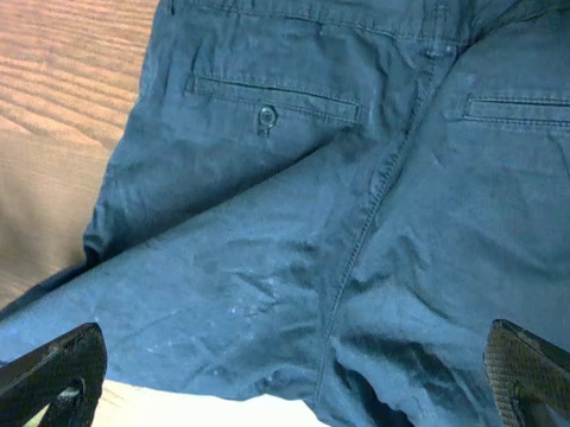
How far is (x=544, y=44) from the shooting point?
0.236m

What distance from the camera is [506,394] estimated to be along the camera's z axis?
8.6 centimetres

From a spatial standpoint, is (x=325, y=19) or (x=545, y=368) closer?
(x=545, y=368)

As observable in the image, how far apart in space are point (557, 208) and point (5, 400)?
30.4 centimetres

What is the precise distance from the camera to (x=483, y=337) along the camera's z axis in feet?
0.906

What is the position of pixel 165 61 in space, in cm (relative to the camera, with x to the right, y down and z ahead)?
(-9.8, -12.5, 31.7)

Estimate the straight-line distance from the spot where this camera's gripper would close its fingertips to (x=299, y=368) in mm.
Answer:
230

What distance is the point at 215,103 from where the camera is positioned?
0.314 meters

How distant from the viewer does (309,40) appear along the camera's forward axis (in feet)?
0.947

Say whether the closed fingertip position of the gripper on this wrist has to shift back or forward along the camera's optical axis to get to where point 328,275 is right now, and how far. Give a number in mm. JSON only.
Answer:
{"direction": "forward", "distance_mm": 200}

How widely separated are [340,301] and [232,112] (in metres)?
0.172

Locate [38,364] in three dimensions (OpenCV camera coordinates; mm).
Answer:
(-46, 28, 72)

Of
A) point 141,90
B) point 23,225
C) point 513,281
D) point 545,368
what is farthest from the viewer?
point 23,225

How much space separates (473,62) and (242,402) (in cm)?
34.6

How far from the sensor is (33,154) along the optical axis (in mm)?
388

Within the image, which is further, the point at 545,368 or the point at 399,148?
the point at 399,148

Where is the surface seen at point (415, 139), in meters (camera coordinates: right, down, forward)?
(0.093, -0.053, 0.274)

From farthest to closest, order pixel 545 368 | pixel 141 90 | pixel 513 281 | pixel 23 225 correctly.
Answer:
pixel 23 225 > pixel 141 90 > pixel 513 281 > pixel 545 368

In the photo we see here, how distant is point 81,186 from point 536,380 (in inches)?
15.61

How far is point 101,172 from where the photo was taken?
0.369 meters

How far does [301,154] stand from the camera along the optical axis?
288 millimetres

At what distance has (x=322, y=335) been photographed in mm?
299

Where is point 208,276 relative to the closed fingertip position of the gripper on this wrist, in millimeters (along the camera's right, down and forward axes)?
(-58, 13, 194)

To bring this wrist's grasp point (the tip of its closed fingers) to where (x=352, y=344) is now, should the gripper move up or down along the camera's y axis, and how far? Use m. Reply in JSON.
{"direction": "down", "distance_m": 0.065}

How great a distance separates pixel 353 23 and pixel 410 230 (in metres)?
0.158

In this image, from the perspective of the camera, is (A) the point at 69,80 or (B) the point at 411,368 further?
(A) the point at 69,80

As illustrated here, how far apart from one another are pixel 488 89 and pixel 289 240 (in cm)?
17.3
